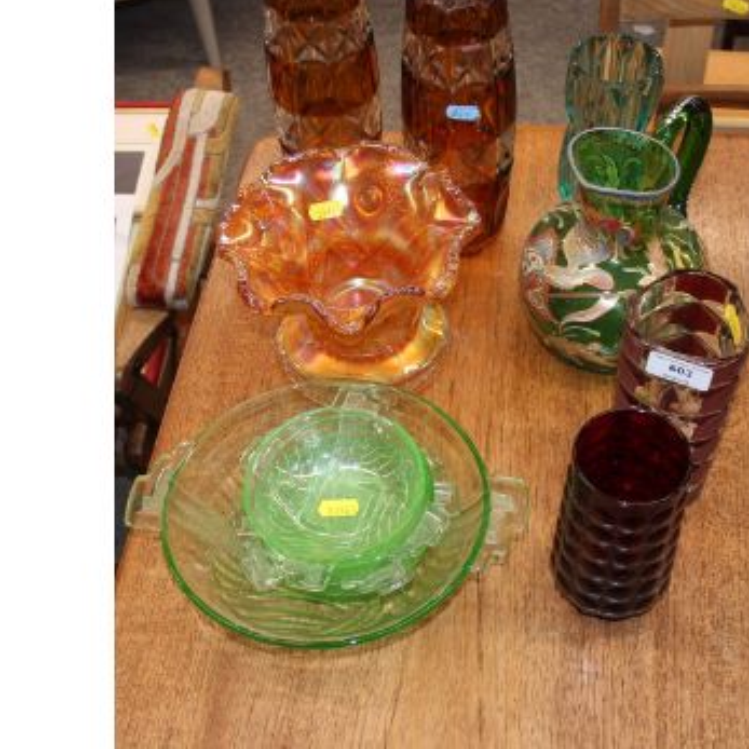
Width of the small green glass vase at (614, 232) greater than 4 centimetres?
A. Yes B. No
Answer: A
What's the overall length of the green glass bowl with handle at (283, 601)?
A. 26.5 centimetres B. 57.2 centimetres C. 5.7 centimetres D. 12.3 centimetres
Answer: A
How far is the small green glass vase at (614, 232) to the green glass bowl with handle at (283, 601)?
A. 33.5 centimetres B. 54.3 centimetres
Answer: A
